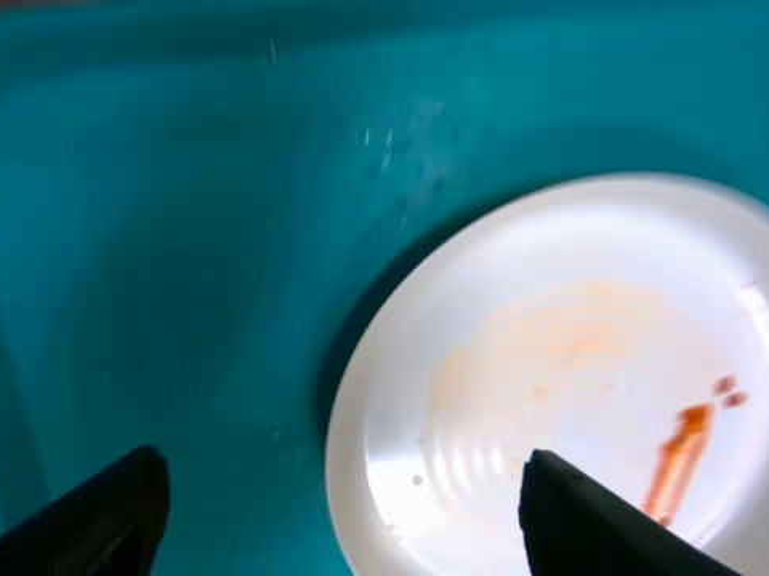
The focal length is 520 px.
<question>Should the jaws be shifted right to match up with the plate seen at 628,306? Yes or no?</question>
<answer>Yes.</answer>
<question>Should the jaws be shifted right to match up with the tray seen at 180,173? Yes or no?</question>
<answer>No.</answer>
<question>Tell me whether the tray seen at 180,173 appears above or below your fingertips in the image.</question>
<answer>Above.</answer>
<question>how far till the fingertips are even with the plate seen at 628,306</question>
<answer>Around 0.099 meters.</answer>
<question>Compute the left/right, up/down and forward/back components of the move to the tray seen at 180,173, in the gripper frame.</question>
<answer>Left: 0.053 meters, up: 0.032 meters, forward: 0.097 meters.</answer>
